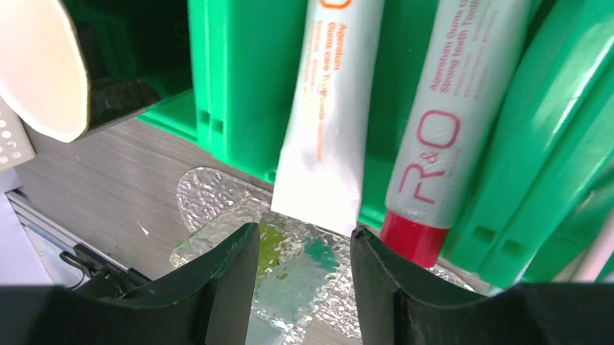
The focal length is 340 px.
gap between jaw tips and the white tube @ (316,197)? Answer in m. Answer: 0.030m
